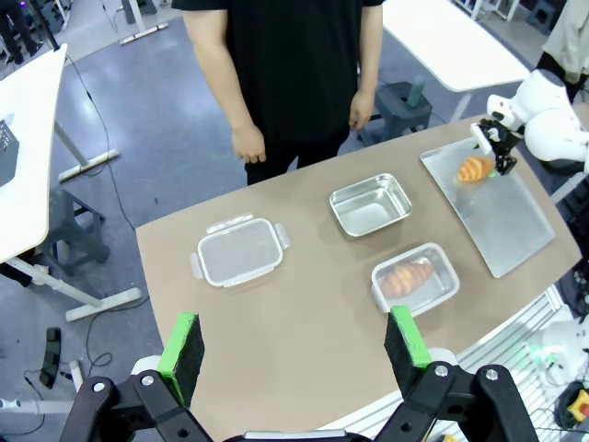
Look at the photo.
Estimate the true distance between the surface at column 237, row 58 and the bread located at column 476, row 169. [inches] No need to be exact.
27 inches
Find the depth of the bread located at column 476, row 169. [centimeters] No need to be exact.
84 centimeters
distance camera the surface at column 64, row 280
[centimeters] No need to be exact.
164 centimeters
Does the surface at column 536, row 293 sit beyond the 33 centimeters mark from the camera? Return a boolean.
true
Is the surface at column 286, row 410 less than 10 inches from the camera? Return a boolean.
false
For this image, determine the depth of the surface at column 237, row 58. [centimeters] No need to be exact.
67 centimeters
